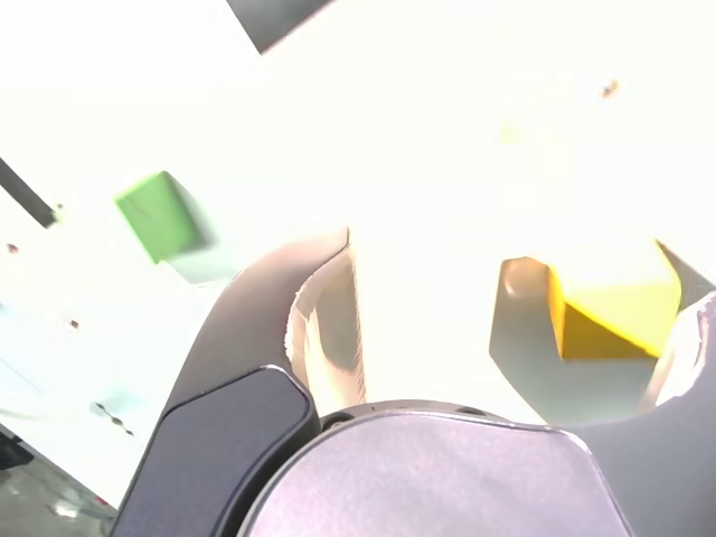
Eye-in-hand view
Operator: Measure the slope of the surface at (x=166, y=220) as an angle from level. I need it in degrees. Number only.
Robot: 90
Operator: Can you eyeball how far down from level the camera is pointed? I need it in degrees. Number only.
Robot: 54
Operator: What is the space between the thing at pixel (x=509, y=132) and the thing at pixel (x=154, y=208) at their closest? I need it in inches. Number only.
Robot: 6.4
